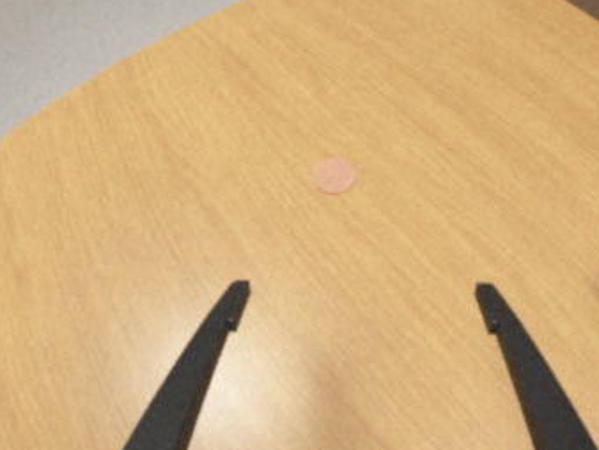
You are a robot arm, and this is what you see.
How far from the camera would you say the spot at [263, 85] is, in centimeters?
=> Estimated at 27.9 cm.
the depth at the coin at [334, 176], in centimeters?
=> Depth: 23.3 cm.
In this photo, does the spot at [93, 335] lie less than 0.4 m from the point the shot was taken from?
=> Yes
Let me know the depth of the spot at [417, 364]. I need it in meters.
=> The camera is 0.180 m from the spot at [417, 364].
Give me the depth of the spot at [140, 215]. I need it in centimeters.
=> The spot at [140, 215] sits about 23.7 cm away.
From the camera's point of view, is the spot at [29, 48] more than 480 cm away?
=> No
